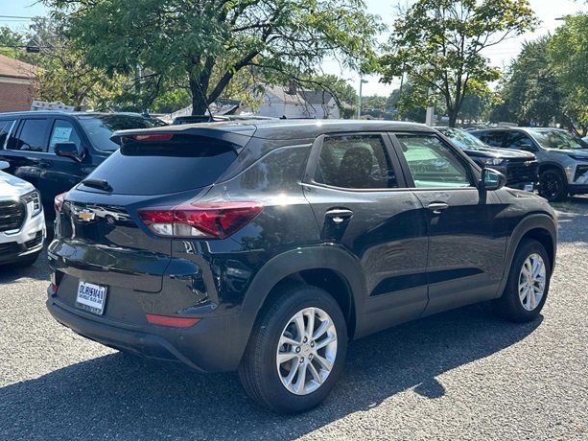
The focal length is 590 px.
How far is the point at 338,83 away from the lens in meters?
14.1

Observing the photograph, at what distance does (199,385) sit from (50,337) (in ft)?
5.25

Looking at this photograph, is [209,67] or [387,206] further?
[209,67]

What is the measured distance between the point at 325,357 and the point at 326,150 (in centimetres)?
133

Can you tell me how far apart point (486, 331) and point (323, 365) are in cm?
206

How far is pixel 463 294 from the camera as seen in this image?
4.66m

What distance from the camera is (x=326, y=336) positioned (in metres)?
3.73

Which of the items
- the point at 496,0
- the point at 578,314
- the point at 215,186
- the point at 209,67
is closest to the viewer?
the point at 215,186

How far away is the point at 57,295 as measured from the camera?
12.8 ft

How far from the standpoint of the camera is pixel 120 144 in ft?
13.5

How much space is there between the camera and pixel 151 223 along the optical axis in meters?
3.26

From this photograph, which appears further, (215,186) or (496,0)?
(496,0)

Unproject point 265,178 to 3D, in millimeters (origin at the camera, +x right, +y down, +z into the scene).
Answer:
(-170, -247, 3511)

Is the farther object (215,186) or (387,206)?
(387,206)

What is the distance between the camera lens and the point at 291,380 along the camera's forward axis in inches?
139

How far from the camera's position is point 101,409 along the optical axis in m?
3.66

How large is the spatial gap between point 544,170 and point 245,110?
1194 cm

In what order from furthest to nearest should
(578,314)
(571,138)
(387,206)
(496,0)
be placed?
1. (496,0)
2. (571,138)
3. (578,314)
4. (387,206)

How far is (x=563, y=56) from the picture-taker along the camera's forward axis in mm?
18864

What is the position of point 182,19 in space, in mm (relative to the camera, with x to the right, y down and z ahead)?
(-2077, -3751, 11089)

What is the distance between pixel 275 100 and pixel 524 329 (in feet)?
149

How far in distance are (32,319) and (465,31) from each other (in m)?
17.2

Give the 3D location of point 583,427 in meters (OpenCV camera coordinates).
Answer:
(1.70, 1.21, 3.49)
